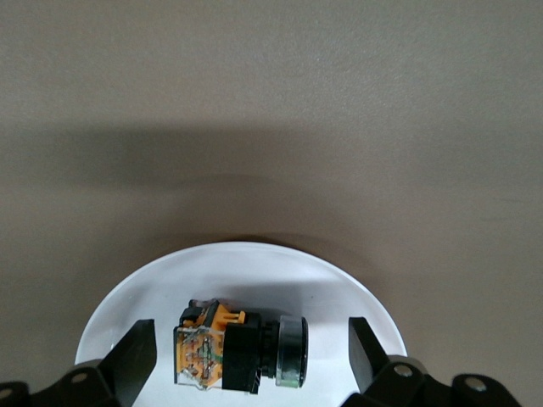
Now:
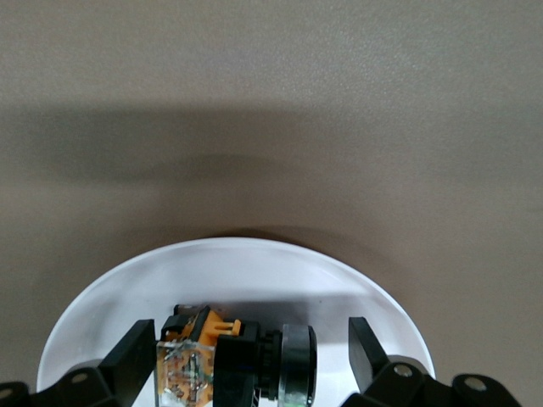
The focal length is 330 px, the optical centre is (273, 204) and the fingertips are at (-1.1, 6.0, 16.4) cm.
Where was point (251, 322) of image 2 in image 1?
[254, 314]
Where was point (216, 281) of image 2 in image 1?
[225, 279]
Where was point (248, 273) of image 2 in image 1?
[251, 272]
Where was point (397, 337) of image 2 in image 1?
[377, 328]
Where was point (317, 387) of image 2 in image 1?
[308, 366]
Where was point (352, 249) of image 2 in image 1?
[338, 252]
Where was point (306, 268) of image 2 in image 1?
[300, 268]
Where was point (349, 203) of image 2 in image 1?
[335, 214]
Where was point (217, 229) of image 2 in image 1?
[225, 235]
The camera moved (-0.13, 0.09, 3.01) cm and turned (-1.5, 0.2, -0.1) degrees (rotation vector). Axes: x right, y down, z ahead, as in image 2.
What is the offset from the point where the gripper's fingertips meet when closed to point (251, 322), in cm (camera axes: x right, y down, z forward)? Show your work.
Match in image 1: (254, 314)
Lens distortion: small
Corrected for the turn = (254, 314) rotated by (1.5, -0.2, 0.1) degrees = (253, 304)
Disparity in y = 304 - 322 = -18 px
Pixels from centre = 304 - 204 = 100 px
Depth = (focal length * move down - pixels from centre * move ahead) / disparity = (330 * 0.09 - 100 * 3.01) / (-18) = (29.7 - 301) / (-18) = -271.3 / (-18) = 15.1 cm
Right of the camera = (x - centre x) * depth / focal length = (251 - 273) * 15.1 / 330 = -1.0 cm
Down from the camera = (y - centre y) * depth / focal length = (322 - 204) * 15.1 / 330 = 5.4 cm
From the fingertips = (right, down, depth) - fingertips = (-1.0, 5.4, 15.1) - (-1.1, 6.0, 16.4) = (0.1, -0.6, -1.3) cm
Would closing now pinch that exact spot? yes
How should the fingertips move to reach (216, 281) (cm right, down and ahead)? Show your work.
Match in image 1: (225, 279)
Lens distortion: small
Corrected for the turn = (225, 279) rotated by (1.5, -0.2, 0.1) degrees = (224, 270)
Disparity in y = 270 - 281 = -11 px
Pixels from centre = 270 - 204 = 66 px
Depth = (focal length * move down - pixels from centre * move ahead) / disparity = (330 * 0.09 - 66 * 3.01) / (-11) = (29.7 - 198.66) / (-11) = -168.96 / (-11) = 15.4 cm
Right of the camera = (x - centre x) * depth / focal length = (216 - 273) * 15.4 / 330 = -2.7 cm
Down from the camera = (y - centre y) * depth / focal length = (281 - 204) * 15.4 / 330 = 3.6 cm
From the fingertips = (right, down, depth) - fingertips = (-2.7, 3.6, 15.4) - (-1.1, 6.0, 16.4) = (-1.6, -2.4, -1.0) cm
Would closing now pinch that exact spot? no
